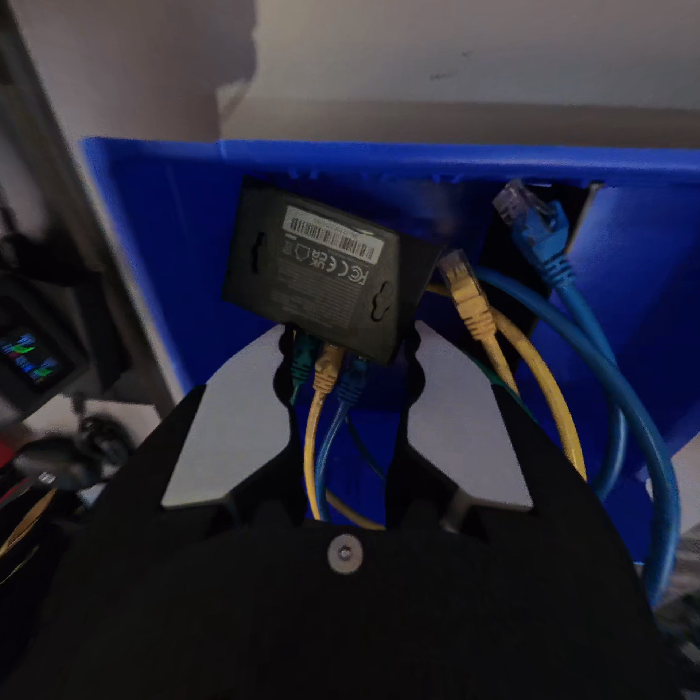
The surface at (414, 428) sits 7.6cm from the camera.
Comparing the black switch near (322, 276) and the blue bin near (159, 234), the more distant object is the black switch.
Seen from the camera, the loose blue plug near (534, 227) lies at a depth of 10.1cm.
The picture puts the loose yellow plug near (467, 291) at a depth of 12.1cm.
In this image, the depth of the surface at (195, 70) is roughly 14.1cm.
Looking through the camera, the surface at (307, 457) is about 16.6cm away.
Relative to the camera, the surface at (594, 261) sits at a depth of 17.8cm.
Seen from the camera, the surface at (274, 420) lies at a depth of 7.9cm.
